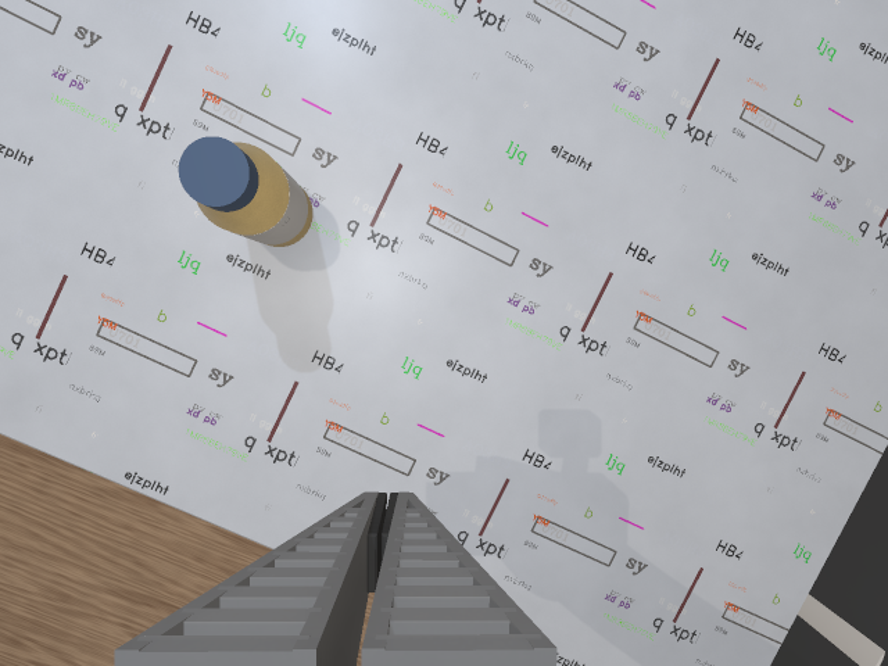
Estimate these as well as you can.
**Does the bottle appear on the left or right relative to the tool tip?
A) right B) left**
B

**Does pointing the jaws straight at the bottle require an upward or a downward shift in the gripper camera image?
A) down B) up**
B

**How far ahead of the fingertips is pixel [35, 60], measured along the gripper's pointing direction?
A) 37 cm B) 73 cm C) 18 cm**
C

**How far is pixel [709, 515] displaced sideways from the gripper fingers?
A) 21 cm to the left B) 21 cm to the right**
B

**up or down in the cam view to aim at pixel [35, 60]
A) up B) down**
A

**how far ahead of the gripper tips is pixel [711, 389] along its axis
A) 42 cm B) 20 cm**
B

